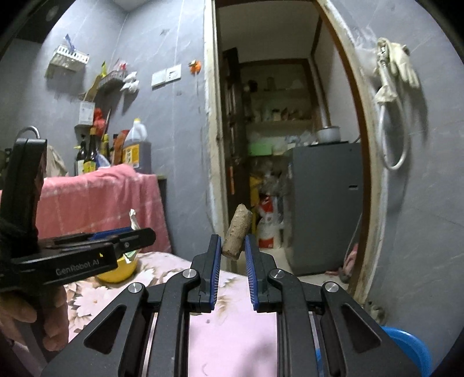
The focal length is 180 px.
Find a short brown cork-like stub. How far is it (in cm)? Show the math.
Pixel: (237, 230)
Opposite edges: (228, 228), (245, 235)
Span in the image = sqrt((245 - 228)^2 + (235 - 228)^2) = 18 px
True span ≈ 1.3 cm
Depth = focal length * true span / span in the image = 180 * 1.3 / 18 = 13.0 cm
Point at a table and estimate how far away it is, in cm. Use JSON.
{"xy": [229, 342], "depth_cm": 17.4}
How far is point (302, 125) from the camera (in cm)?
178.3
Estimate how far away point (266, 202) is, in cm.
158.7
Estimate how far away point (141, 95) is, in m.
0.756
